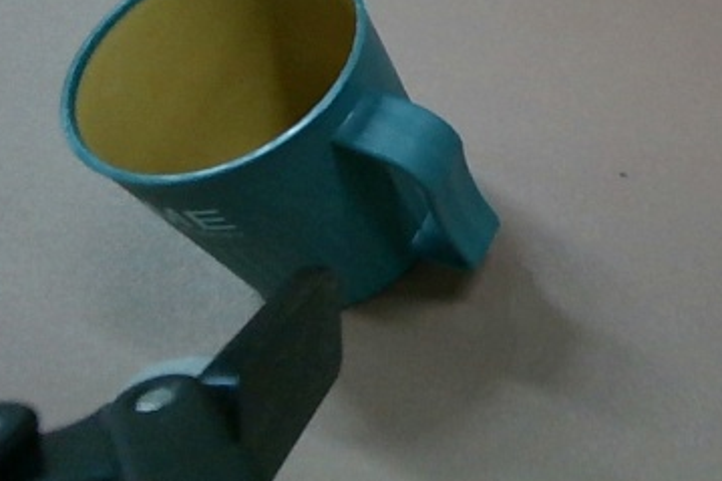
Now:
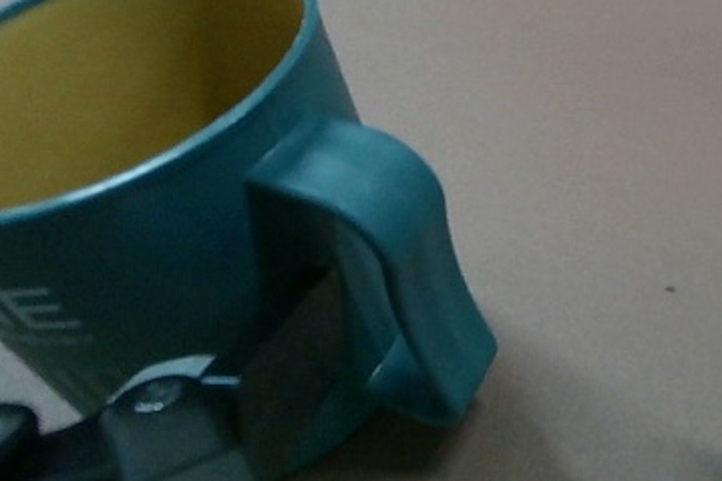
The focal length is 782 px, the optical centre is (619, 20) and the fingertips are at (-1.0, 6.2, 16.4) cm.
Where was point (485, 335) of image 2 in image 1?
[491, 216]
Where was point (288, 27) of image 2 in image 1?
[342, 16]
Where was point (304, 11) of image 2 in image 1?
[356, 13]
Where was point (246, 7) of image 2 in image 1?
out of view
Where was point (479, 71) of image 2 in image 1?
out of view
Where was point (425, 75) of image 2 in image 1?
out of view
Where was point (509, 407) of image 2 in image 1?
[509, 256]
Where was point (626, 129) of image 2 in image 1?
[597, 43]
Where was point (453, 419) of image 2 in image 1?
[470, 268]
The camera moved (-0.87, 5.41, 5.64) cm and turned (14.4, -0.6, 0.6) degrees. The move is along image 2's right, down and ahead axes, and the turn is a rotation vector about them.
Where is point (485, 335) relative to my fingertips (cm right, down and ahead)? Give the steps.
In image 1: (491, 216)
Lens distortion: small
Without the rotation = (491, 216) rotated by (-14.4, 0.6, -0.6) degrees = (490, 445)
Parallax in y = 445 - 335 = 110 px
Pixels from centre = 445 - 20 = 425 px
Depth = (focal length * move down - pixels from centre * move ahead) / parallax = (782 * 5.41 - 425 * 5.64) / 110 = (4230.62 - 2397) / 110 = 1833.62 / 110 = 16.7 cm
Right of the camera = (x - centre x) * depth / focal length = (485 - 619) * 16.7 / 782 = -2.9 cm
Down from the camera = (y - centre y) * depth / focal length = (335 - 20) * 16.7 / 782 = 6.7 cm
From the fingertips = (right, down, depth) - fingertips = (-2.9, 6.7, 16.7) - (-1.0, 6.2, 16.4) = (-1.9, 0.5, 0.3) cm
Would closing now pinch that exact spot? yes
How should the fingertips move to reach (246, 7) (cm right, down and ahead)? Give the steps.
In image 1: out of view, so can't triangulate
Depth by eye ~ 18.2 cm
Right of the camera = (x - centre x) * depth / focal length = (246 - 619) * 18.2 / 782 = -8.7 cm
Down from the camera = (y - centre y) * depth / focal length = (7 - 20) * 18.2 / 782 = -0.3 cm
From the fingertips = (right, down, depth) - fingertips = (-8.7, -0.3, 18.2) - (-1.0, 6.2, 16.4) = (-7.7, -6.5, 1.8) cm
Would closing now pinch that exact spot? no
